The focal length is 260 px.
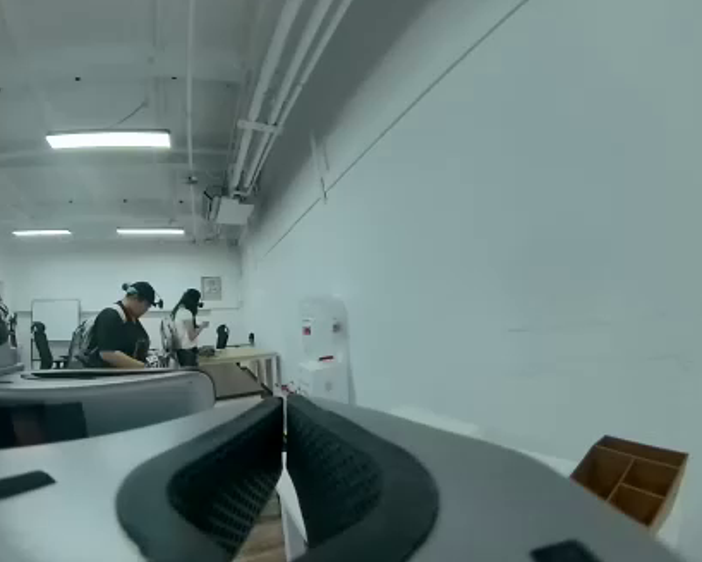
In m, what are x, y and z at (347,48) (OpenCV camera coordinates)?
(0.070, -1.669, 1.507)

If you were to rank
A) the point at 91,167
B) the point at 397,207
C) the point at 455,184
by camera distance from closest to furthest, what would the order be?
the point at 455,184
the point at 397,207
the point at 91,167

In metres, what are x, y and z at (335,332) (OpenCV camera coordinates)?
(-0.100, 0.358, 1.789)

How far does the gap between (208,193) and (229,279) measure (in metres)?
2.484

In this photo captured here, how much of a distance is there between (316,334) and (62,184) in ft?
14.500

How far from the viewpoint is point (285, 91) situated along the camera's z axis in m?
1.496

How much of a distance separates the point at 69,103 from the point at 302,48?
8.783 feet

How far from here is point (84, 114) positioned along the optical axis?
1530mm

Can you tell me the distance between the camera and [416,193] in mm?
1211

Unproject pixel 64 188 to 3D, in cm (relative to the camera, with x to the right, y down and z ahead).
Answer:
(-428.1, -143.8, 226.1)

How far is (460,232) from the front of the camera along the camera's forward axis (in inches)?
40.64

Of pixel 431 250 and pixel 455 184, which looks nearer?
pixel 455 184

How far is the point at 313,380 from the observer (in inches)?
63.21

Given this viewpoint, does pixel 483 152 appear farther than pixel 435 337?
No

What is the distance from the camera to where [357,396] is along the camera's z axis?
5.514ft

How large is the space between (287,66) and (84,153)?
295.7 cm

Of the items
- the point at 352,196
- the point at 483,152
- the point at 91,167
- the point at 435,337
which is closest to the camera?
the point at 483,152

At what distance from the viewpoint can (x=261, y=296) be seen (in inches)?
148.02

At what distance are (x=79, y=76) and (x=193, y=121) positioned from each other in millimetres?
1368

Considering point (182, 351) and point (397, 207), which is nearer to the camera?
point (397, 207)

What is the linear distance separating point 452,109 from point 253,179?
2.258 m

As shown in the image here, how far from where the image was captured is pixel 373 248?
151.9cm

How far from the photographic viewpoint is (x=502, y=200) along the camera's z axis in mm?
875
